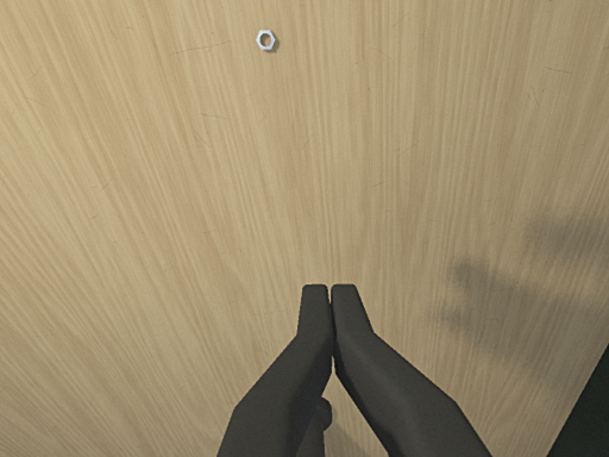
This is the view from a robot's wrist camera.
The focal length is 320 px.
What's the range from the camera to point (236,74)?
26.3 cm
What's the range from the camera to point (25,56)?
25.4 cm
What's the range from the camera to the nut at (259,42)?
24.6 cm
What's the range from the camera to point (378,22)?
24.6 cm
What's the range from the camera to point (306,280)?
37.7 cm
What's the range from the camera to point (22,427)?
53.0 cm
